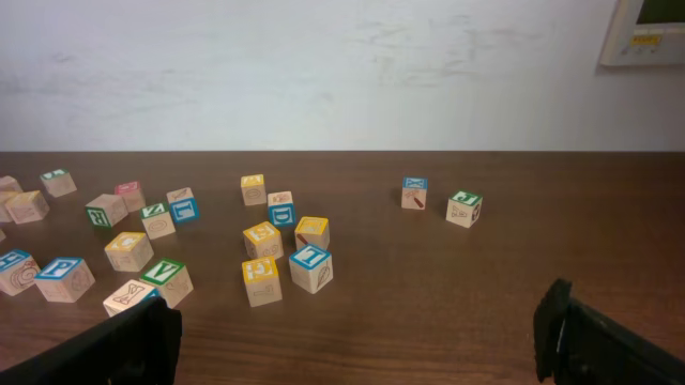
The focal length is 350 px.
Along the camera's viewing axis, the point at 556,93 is 55.3 centimetres out.
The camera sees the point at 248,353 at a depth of 27.8 centimetres.
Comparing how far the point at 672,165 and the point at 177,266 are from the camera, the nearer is the point at 177,266.
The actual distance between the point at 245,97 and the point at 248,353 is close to 44.5 centimetres.
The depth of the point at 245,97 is 60.1 centimetres.
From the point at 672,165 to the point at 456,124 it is 33.1 centimetres.
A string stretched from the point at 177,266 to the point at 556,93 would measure 59.6 centimetres.
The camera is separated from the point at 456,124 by 59.2 centimetres.
